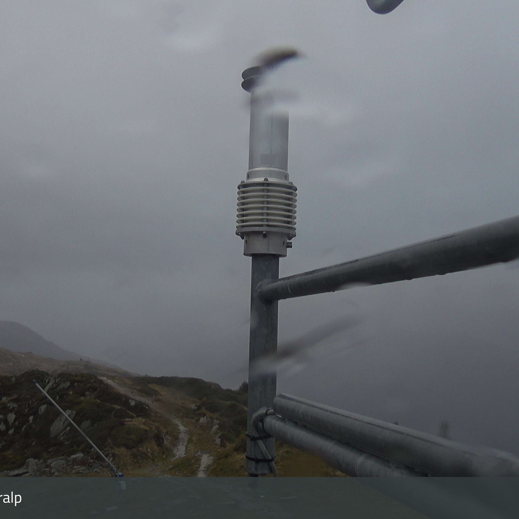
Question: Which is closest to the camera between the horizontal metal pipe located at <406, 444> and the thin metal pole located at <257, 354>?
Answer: the horizontal metal pipe

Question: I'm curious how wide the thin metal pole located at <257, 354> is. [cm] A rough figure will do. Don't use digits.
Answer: five centimetres

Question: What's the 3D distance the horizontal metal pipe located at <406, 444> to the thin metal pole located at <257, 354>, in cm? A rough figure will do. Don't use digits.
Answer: fifty-four centimetres

